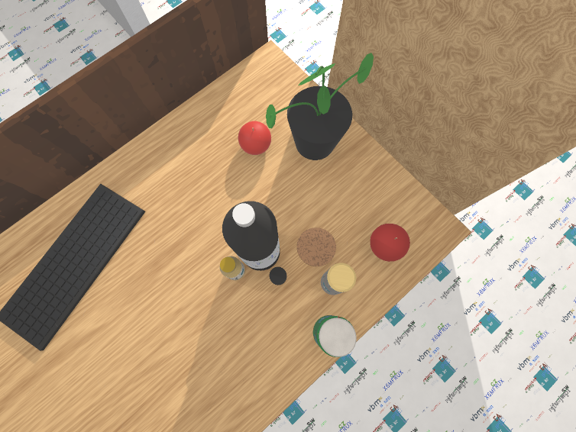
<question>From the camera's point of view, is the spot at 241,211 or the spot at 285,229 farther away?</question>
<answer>the spot at 285,229</answer>
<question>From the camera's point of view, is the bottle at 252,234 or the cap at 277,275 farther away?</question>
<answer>the cap</answer>
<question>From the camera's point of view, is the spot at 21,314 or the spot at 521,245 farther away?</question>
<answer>the spot at 521,245</answer>
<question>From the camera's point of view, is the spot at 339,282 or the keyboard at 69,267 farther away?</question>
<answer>the keyboard at 69,267</answer>
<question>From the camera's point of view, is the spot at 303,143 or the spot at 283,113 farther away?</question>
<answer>the spot at 283,113</answer>
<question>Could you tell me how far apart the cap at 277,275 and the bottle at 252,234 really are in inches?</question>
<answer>9.7 inches</answer>
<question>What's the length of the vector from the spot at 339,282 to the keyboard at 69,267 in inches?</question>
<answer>23.2 inches</answer>
